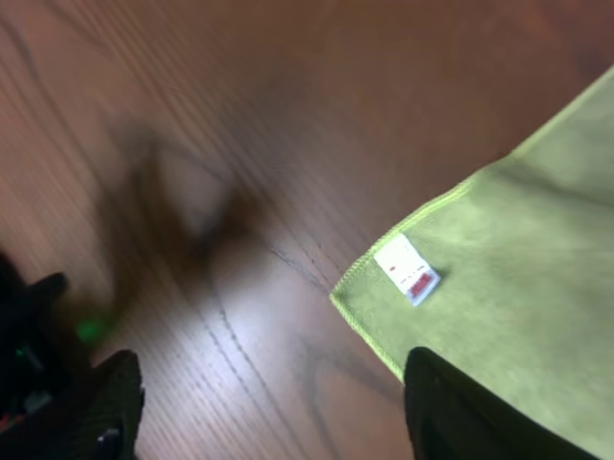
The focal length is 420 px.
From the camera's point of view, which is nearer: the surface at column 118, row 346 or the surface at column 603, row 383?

The surface at column 603, row 383

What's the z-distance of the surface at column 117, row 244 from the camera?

303 millimeters

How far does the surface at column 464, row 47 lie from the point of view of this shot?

239 millimeters

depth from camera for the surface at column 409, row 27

246 millimeters

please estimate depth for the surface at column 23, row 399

294 millimeters

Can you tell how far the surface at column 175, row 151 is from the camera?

287 millimeters

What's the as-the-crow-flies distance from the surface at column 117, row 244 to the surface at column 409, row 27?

248 millimeters

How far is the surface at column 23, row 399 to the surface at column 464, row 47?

384 millimeters

